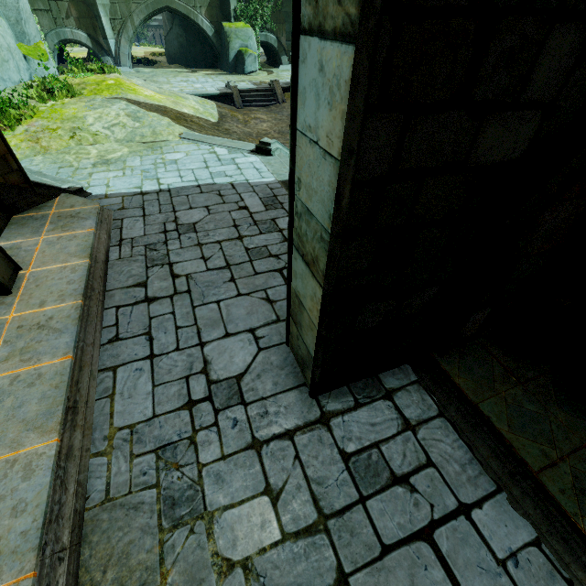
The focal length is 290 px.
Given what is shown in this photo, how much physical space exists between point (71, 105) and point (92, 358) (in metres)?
13.0

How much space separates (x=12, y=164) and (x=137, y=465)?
6.92 m

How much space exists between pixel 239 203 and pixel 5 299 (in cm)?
506

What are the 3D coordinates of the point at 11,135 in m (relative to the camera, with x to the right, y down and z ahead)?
(-9.77, -5.45, 10.17)

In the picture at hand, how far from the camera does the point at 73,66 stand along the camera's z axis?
15.2 metres

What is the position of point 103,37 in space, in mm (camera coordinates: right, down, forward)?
(-13972, -18820, 21547)

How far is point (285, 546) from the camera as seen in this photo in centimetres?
281

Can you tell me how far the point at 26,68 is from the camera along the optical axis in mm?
13273

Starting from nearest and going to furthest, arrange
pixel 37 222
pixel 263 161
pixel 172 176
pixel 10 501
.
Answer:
pixel 10 501 → pixel 37 222 → pixel 172 176 → pixel 263 161

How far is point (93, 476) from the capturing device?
318cm

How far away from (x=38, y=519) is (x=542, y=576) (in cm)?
465

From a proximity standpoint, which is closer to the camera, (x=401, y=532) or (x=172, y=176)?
(x=401, y=532)

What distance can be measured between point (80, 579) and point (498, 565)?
3.83 m

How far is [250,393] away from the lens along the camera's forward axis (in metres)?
3.92

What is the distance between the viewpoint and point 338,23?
5.25 ft

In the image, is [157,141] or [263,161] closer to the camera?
[263,161]

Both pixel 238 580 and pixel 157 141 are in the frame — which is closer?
pixel 238 580

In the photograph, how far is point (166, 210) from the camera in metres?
7.42

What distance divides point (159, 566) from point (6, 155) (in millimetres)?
7901

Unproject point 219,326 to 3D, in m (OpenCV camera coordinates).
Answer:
(-1.19, 0.54, 4.74)

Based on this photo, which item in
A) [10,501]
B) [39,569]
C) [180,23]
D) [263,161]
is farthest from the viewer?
[180,23]

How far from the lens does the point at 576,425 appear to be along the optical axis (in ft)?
11.3

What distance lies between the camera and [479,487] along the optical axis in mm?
3207
